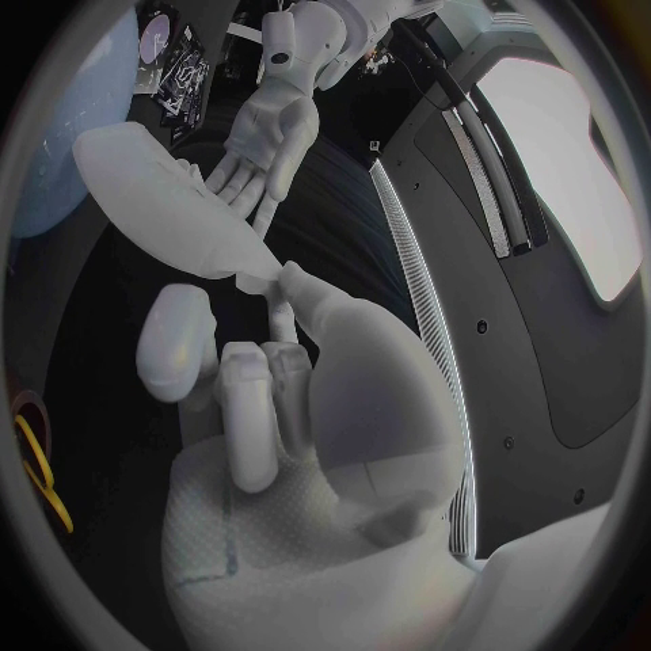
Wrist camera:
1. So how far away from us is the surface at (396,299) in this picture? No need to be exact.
about 1.3 m
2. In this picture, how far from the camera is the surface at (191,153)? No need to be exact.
about 0.7 m
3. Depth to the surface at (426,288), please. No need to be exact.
about 1.4 m
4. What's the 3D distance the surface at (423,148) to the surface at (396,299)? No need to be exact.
about 1.7 m
